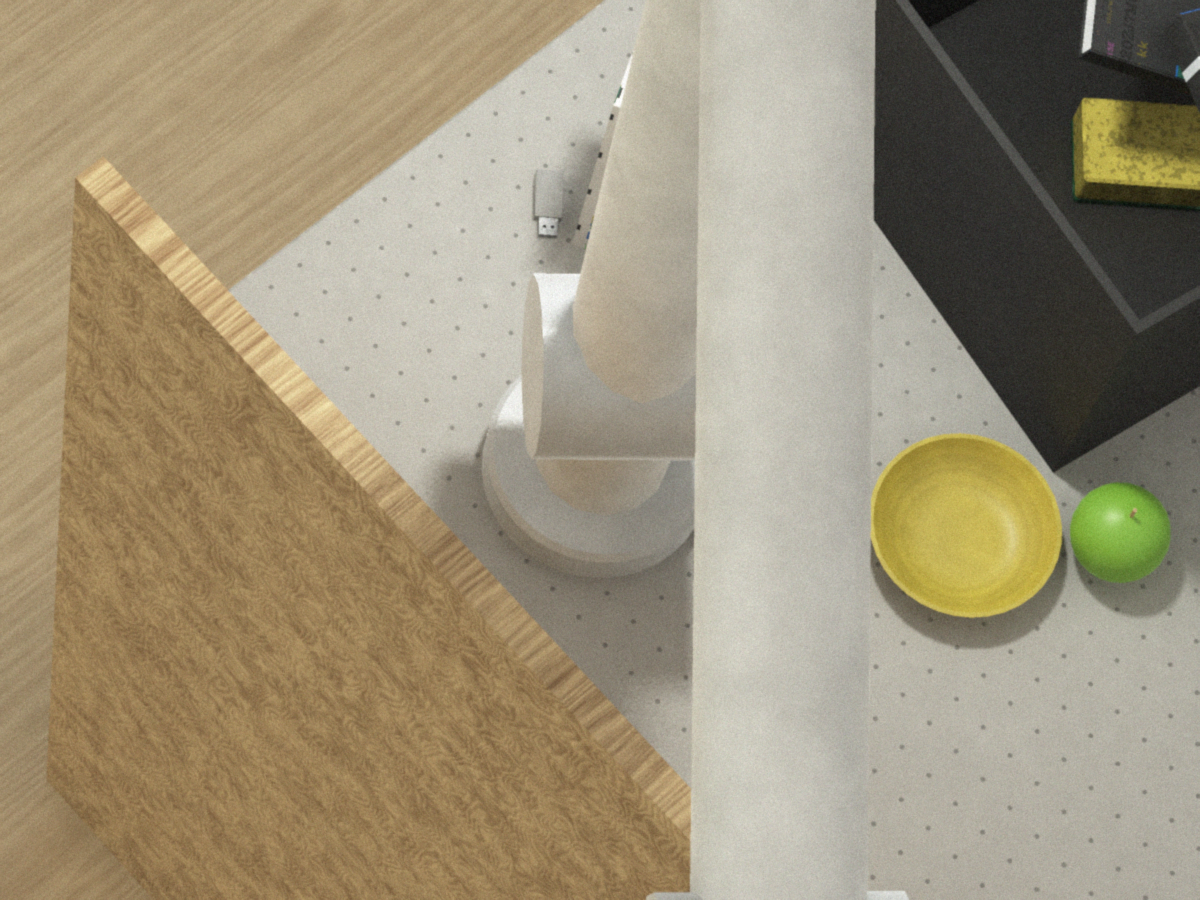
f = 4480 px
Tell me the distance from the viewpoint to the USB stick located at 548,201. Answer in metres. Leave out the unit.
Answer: 2.81
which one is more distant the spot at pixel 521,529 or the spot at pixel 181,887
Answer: spot at pixel 181,887
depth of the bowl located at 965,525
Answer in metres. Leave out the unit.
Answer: 2.77
